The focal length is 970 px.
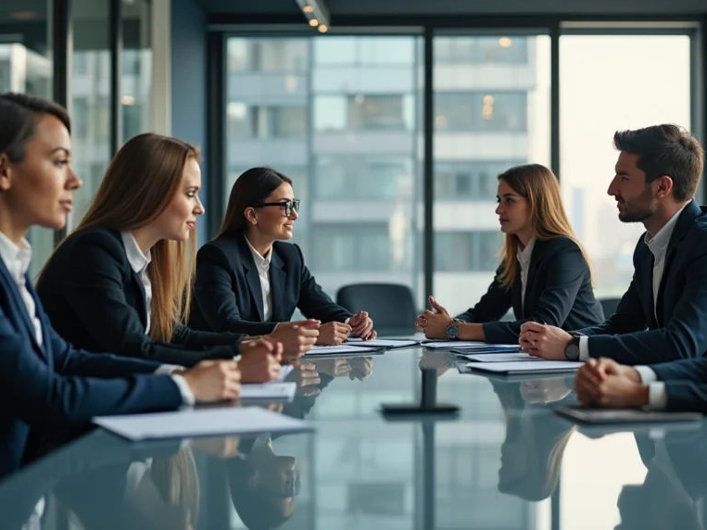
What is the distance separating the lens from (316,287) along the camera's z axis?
4.33 metres

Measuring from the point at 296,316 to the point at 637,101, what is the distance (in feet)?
10.2

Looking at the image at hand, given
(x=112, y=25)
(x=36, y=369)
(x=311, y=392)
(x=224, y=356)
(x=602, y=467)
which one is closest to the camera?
(x=602, y=467)

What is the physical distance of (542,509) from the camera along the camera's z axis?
1.13 meters

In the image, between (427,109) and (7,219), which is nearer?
(7,219)

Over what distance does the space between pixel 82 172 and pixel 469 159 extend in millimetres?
2949

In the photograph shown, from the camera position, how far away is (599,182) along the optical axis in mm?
7227

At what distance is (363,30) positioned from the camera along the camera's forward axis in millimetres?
7231

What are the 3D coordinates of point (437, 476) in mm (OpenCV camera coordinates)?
(113, 284, 1299)

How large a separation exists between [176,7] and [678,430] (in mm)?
5725

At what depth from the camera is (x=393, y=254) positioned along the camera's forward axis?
7.35m

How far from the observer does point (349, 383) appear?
2.35m

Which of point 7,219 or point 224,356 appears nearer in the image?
point 7,219

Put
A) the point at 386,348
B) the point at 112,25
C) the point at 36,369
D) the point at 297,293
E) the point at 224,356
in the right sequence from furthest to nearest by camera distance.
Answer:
the point at 112,25 > the point at 297,293 > the point at 386,348 > the point at 224,356 > the point at 36,369

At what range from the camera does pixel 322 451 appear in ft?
4.80

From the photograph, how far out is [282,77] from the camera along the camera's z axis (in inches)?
292

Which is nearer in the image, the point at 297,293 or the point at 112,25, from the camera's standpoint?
the point at 297,293

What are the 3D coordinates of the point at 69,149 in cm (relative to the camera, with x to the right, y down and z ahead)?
(-59, -24, 205)

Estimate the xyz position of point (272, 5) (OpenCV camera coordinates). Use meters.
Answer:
(-0.57, -1.83, 6.89)

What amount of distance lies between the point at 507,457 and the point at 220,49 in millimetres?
6357

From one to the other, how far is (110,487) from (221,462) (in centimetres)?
18

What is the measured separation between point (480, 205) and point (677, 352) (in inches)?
186

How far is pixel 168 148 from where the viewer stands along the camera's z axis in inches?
110
